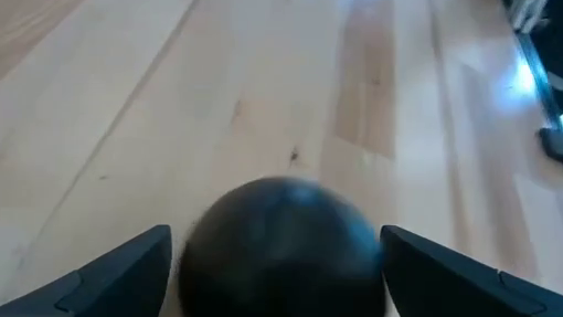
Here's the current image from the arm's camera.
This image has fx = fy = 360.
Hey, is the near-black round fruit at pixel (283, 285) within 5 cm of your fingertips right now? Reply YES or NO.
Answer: YES
